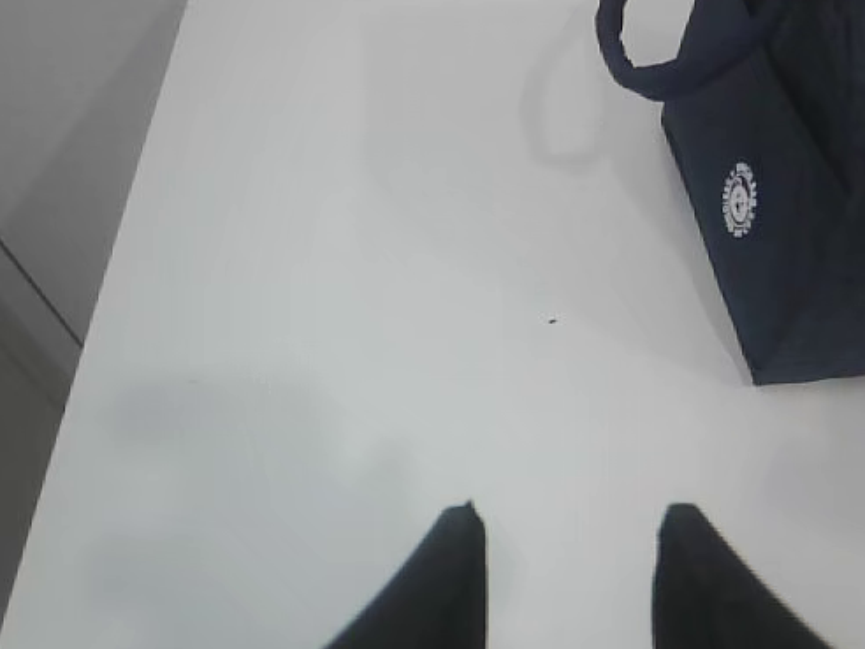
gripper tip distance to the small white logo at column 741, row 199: 30.7 cm.
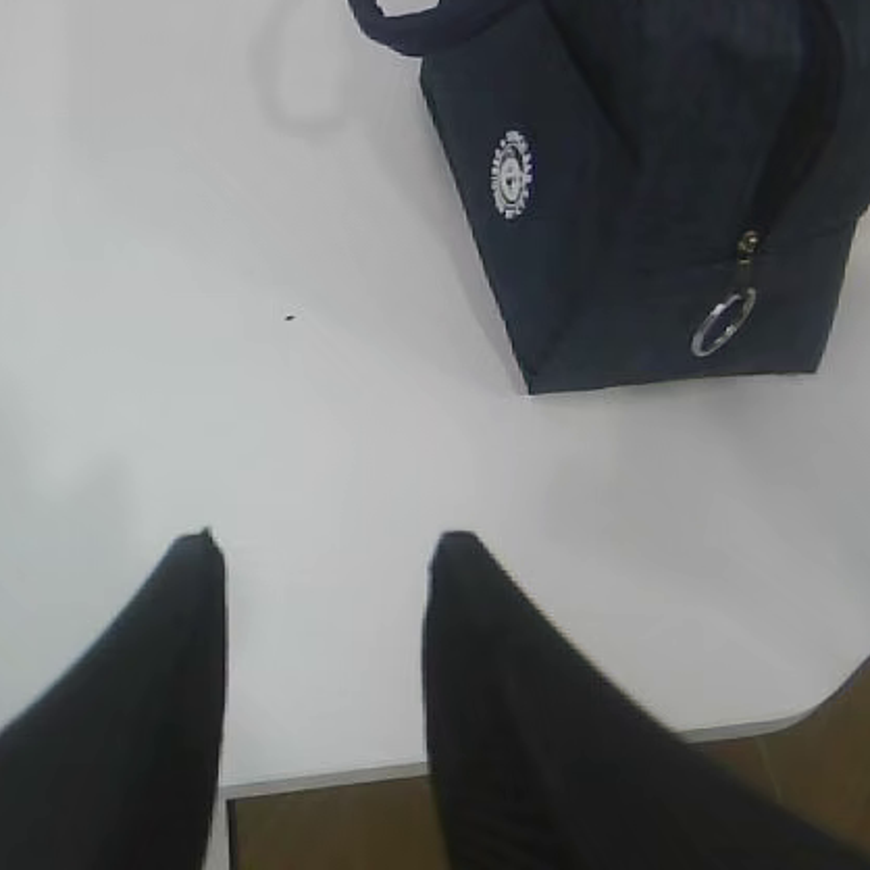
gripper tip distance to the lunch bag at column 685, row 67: 22.9 cm.
